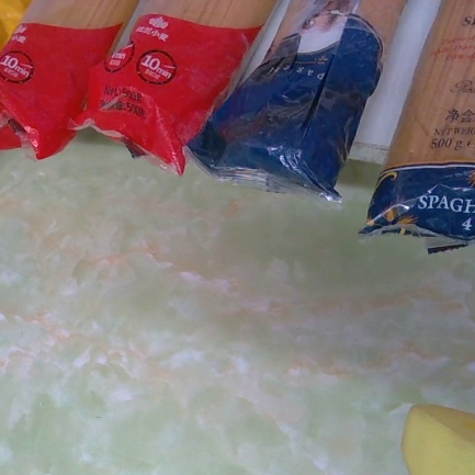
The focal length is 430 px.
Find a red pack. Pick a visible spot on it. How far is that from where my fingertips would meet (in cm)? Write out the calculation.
Where the fingertips would meet: pixel (197, 431), depth ≈ 9.3 cm
Red pack: pixel (158, 88), depth ≈ 22.1 cm
Forward = object depth - fingertip depth = 22.1 - 9.3 = 12.8 cm
Right of the fingertips ≈ -1.8 cm
Down from the fingertips ≈ -12.8 cm
Total distance = √(forward² + right² + down²) = √(12.8² + (-1.8)² + (-12.8)²) = 18.2 cm
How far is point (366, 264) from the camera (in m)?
0.266
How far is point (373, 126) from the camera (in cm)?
22.2
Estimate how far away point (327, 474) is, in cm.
23.1
